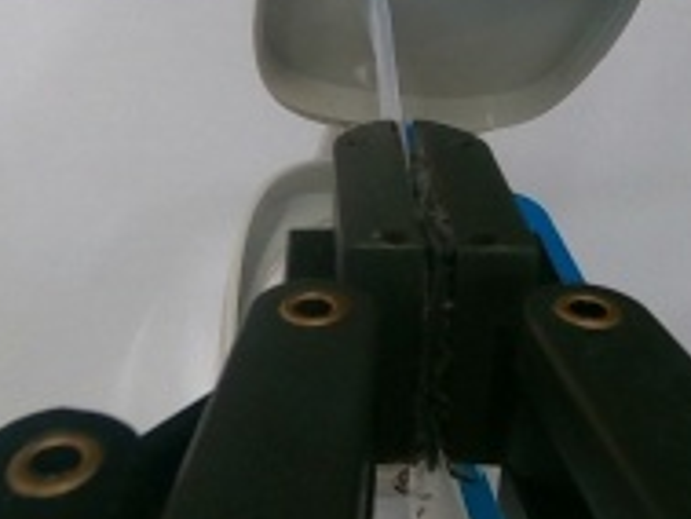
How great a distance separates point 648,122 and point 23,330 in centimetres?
26.4

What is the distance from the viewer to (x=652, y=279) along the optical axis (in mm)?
313

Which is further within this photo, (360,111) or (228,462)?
(360,111)

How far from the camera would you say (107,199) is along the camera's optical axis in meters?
0.29

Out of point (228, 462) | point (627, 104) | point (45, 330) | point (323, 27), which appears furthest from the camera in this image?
point (627, 104)

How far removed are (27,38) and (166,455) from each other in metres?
0.28

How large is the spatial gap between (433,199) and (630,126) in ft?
0.88

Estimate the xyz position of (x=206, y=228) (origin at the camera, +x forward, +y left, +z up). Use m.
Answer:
(0.290, 0.051, 0.012)

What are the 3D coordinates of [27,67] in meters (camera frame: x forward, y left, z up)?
(0.300, 0.122, 0.074)

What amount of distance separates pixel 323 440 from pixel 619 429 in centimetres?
2.3

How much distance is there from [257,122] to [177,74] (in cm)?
3.7

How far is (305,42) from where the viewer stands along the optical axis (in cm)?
16.8

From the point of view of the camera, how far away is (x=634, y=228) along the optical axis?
0.32 metres

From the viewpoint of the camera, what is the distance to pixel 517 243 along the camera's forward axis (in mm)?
89

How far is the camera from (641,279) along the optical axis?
0.31 meters

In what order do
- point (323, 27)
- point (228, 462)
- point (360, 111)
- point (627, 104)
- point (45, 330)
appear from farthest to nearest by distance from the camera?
point (627, 104)
point (45, 330)
point (360, 111)
point (323, 27)
point (228, 462)

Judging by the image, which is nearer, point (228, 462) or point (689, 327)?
point (228, 462)

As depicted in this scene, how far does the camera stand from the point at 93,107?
299 mm

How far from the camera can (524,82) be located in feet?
0.60

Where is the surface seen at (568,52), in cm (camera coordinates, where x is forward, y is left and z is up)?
(17.1, -4.9, 4.5)

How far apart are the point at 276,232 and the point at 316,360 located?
0.12 m

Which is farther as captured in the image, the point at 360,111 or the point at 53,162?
the point at 53,162

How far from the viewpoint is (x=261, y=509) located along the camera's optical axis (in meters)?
0.06
